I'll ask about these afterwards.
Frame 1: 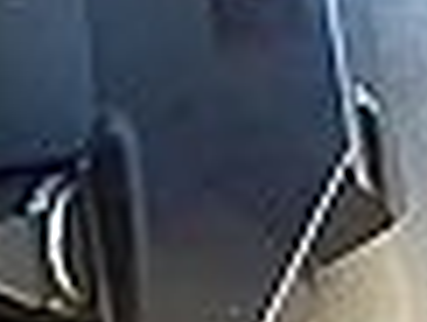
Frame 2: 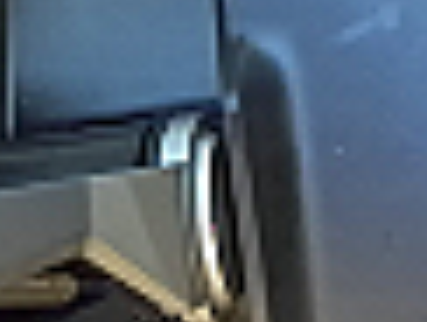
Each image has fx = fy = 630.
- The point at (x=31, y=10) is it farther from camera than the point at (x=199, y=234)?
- yep
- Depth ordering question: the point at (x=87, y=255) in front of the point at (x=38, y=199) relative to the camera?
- nope
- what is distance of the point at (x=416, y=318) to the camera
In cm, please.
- about 38cm
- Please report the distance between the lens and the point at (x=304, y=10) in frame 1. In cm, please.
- about 51cm
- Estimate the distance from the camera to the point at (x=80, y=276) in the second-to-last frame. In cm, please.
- about 51cm
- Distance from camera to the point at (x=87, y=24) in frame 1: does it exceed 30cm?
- yep
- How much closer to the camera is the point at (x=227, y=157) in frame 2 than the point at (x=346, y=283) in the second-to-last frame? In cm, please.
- 44cm
